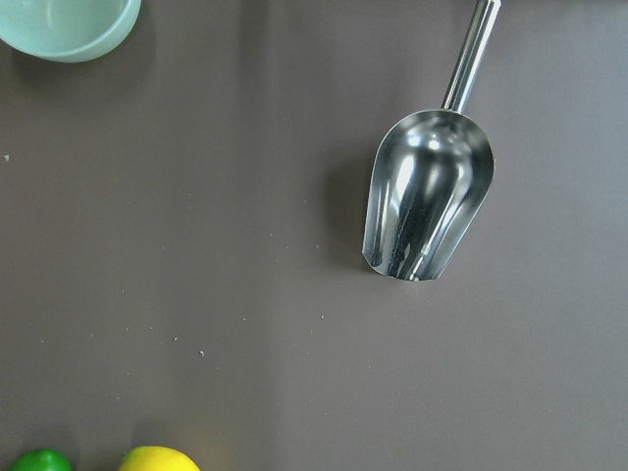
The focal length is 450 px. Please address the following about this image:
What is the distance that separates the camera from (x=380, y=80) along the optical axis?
41.4 cm

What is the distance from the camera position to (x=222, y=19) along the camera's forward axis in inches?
16.48

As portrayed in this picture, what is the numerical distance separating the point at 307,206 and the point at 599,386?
0.305m

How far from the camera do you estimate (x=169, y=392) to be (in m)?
0.409

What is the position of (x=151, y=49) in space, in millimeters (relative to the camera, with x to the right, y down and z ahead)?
(-151, -171, 419)

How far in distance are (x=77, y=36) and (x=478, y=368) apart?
470 mm

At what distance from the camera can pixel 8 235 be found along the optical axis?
1.364 feet

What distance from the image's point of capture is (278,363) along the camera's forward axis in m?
0.408

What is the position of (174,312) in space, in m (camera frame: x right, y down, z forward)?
(-0.128, 0.071, 0.411)

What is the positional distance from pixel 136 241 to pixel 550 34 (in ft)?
1.385

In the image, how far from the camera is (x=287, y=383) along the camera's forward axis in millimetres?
407

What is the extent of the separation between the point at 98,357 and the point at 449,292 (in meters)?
0.323

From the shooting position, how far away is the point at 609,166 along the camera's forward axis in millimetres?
408

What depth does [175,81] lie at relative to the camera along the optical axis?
417mm

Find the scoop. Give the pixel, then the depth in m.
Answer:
(427, 190), 0.389 m
